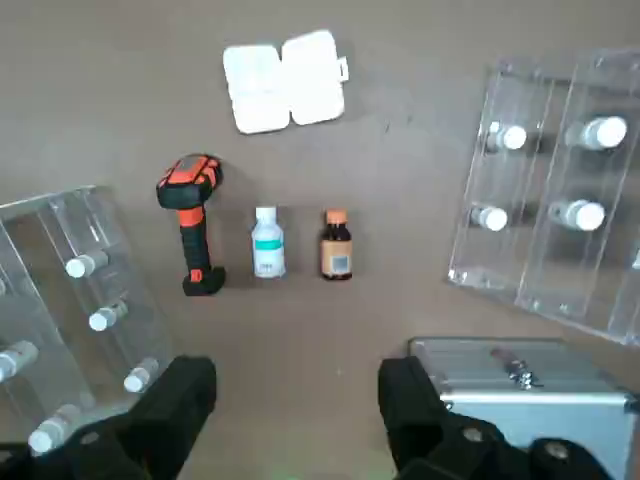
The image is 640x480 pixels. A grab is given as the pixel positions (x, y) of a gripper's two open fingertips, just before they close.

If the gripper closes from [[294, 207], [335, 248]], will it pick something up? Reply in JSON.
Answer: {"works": false, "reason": "finger_hits_object"}

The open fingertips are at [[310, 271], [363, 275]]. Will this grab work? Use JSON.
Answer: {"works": true}

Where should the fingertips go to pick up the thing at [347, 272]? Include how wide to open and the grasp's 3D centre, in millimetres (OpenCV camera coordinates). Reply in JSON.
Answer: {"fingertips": [[316, 243], [358, 243]], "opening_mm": 62, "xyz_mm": [21, -1, 574]}

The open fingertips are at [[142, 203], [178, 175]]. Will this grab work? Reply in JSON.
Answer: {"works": false, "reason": "slips"}

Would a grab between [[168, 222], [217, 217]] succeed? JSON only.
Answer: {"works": true}

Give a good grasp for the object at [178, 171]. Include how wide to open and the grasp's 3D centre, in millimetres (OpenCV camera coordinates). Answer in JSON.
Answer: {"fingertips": [[169, 225], [224, 229]], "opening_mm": 76, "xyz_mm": [-172, -23, 527]}

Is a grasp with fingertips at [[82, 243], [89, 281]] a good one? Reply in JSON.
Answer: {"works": true}

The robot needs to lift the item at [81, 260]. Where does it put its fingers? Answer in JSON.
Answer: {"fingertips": [[81, 248], [97, 278]]}

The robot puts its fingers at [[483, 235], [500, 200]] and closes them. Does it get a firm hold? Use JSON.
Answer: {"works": true}

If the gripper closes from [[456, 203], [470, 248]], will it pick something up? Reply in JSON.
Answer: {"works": false, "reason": "misses"}

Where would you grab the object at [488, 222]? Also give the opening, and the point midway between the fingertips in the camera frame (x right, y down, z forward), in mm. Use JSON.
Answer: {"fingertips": [[480, 233], [494, 199]], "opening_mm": 50, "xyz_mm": [230, -39, 540]}

